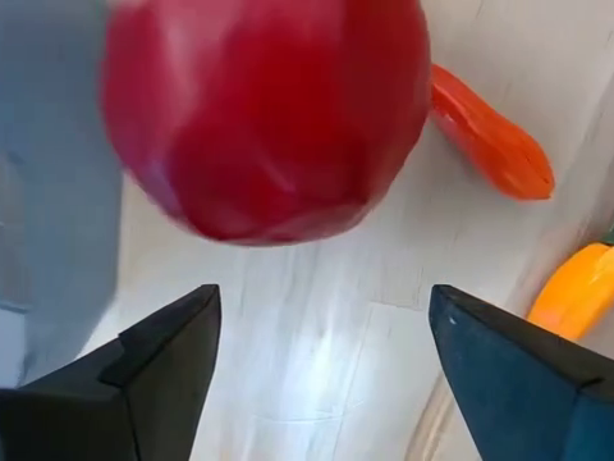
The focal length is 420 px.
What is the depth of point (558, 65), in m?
0.110
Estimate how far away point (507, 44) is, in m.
0.109
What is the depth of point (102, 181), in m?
0.140
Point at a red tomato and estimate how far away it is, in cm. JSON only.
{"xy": [266, 117], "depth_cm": 6.8}
